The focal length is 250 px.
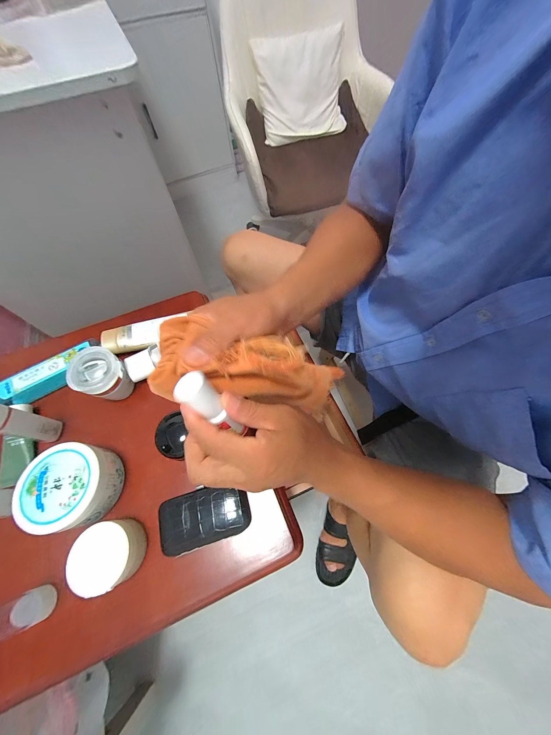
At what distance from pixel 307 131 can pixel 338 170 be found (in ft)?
0.762

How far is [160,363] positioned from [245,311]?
0.091 m

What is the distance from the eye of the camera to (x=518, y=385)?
7.98 inches

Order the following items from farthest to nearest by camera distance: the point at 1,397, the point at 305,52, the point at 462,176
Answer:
1. the point at 305,52
2. the point at 1,397
3. the point at 462,176

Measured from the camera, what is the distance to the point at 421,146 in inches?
7.81

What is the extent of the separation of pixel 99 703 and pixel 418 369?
730 millimetres

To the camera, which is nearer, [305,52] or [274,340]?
[274,340]

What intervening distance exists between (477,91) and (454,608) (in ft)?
1.471

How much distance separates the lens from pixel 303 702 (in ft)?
1.865

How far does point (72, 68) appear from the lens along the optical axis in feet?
1.707

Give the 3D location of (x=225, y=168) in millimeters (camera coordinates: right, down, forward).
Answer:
(-273, -1090, 1383)

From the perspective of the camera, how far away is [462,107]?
17.3 cm

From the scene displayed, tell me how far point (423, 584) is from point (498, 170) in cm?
38.2

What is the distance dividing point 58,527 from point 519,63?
1.743ft

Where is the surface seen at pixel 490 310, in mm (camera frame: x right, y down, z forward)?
(177, -47, 207)

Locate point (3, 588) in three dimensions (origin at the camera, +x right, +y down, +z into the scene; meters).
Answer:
(-0.320, 0.260, 0.296)

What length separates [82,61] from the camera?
0.515m

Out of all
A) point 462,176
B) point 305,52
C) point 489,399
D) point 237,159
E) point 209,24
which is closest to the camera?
point 462,176

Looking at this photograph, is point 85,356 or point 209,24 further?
point 209,24

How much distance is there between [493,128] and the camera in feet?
0.557

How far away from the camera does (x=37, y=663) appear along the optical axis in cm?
26.2

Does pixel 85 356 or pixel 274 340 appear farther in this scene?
pixel 85 356

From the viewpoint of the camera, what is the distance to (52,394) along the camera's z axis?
400 millimetres
